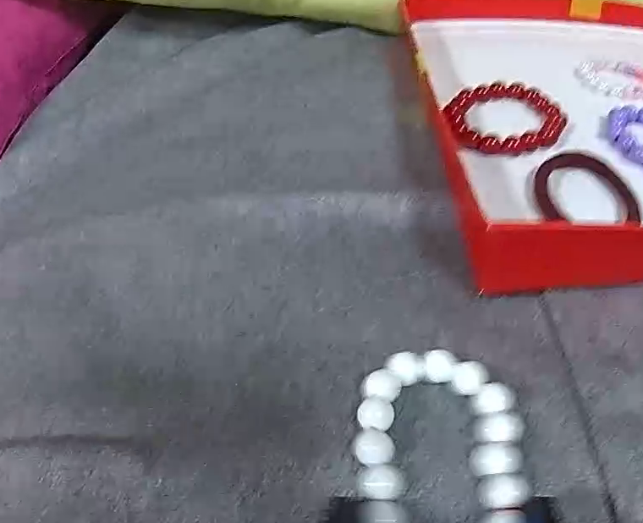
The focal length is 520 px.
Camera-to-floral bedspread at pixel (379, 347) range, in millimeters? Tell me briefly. I can't see the floral bedspread here.
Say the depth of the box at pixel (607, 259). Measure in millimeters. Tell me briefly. It's 152 mm away.
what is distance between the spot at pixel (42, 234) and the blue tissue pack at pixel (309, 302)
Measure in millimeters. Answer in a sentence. This image doesn't seem to have a blue tissue pack in it.
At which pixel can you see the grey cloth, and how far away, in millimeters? (141, 349), 171 mm
